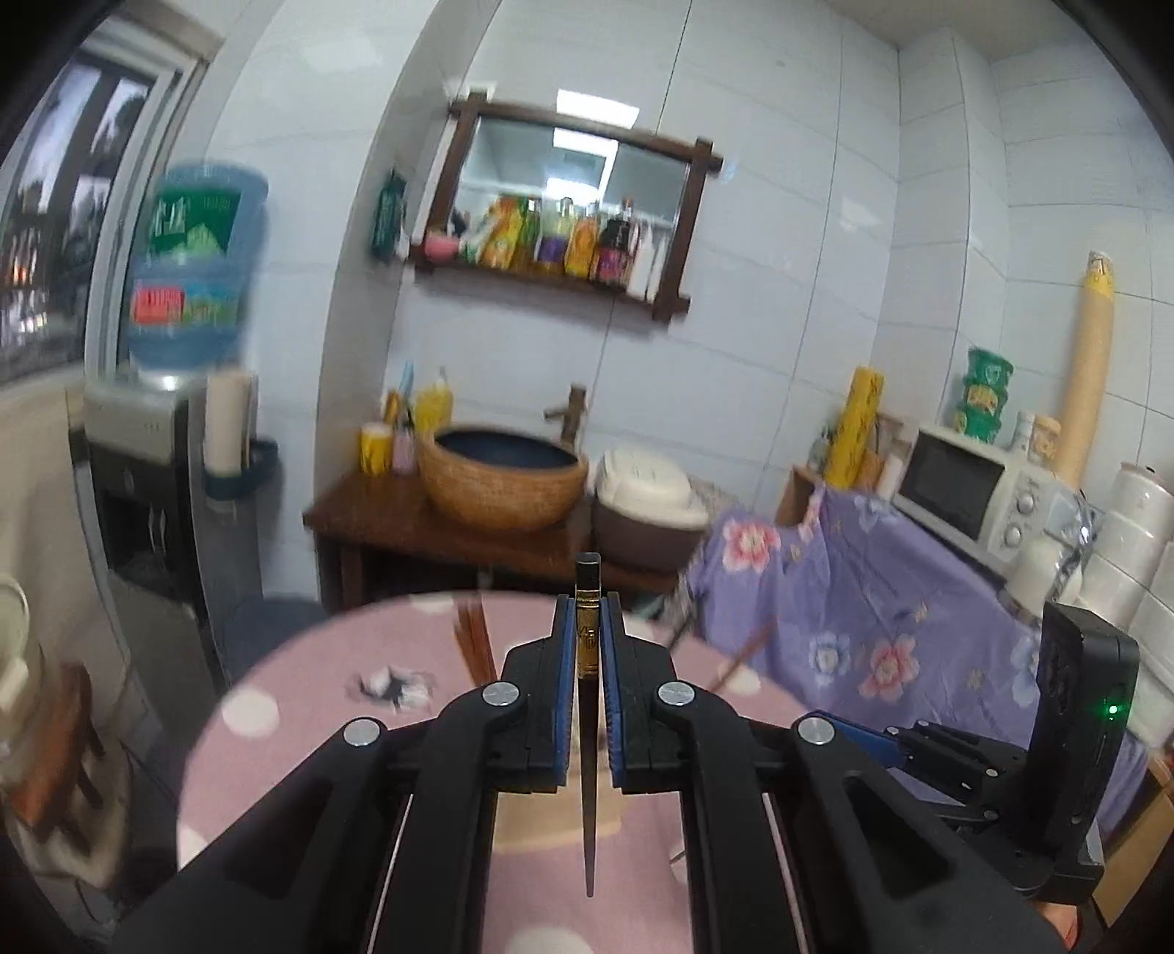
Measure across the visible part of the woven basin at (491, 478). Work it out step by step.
Physical size ≈ 35.4 cm
Edges: (419, 468), (582, 492)
Apparent size = √((582 - 419)² + (492 - 468)²) = 165 px
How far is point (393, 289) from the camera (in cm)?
104.0
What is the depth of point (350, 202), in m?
0.65
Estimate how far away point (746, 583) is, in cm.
90.2
